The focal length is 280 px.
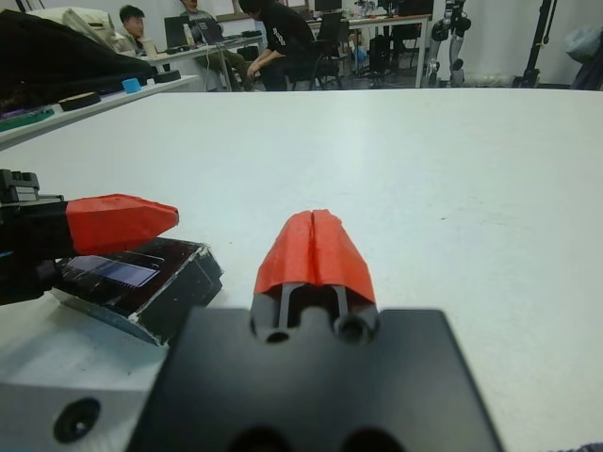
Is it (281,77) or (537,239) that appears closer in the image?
(537,239)

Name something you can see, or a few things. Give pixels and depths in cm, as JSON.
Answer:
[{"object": "box", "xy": [186, 295], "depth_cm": 15.3}, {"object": "speckled black lid", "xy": [111, 271], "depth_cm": 15.7}]

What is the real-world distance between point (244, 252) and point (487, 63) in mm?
3346

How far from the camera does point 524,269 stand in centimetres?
16.5

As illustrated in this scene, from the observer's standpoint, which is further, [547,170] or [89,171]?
[89,171]

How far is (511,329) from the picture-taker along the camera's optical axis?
137mm

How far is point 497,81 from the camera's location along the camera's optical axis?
8.463 feet

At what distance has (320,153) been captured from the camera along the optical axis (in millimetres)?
350

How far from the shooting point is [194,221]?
25.8 centimetres

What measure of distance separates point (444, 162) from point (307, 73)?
9.257 ft

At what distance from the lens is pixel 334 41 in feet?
8.74

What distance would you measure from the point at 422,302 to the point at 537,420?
0.07 meters

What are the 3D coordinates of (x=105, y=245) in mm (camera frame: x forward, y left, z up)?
(142, 104, -1)

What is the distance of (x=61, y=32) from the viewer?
36.95 inches

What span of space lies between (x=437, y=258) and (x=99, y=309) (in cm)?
19.6

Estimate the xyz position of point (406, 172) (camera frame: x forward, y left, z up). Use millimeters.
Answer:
(281, -96, 71)

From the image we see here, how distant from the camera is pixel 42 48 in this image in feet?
3.01

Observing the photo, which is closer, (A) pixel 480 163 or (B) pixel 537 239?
(B) pixel 537 239
